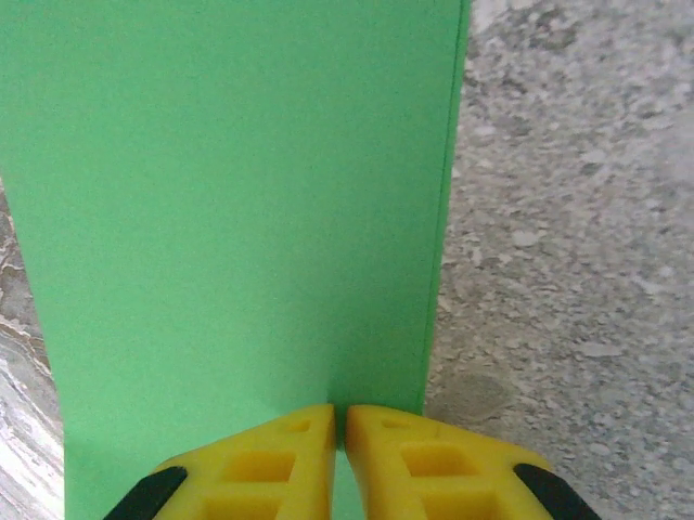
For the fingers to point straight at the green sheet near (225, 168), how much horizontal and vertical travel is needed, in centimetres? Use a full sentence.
Move 2.4 cm to the left and 5.4 cm up to align with the green sheet near (225, 168).
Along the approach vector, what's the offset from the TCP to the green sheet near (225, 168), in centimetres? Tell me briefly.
About 1.0 cm, forward only.
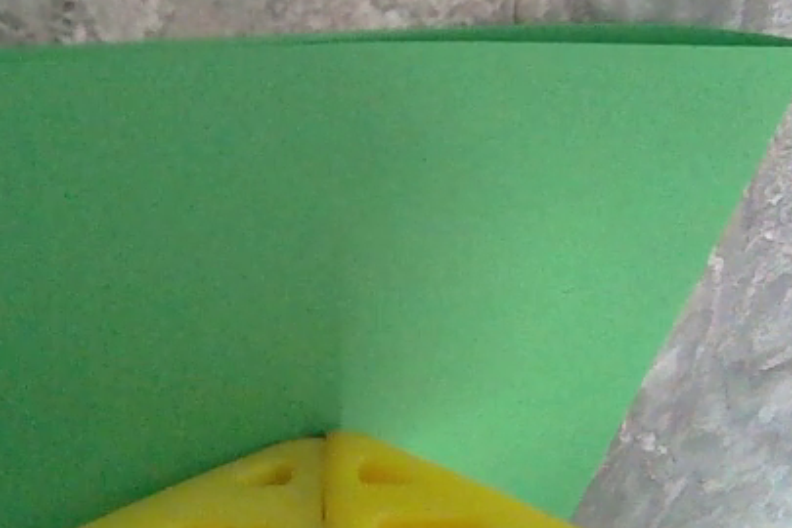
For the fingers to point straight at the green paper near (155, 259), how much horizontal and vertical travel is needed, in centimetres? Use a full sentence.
Move 1.4 cm to the left and 3.9 cm up to align with the green paper near (155, 259).
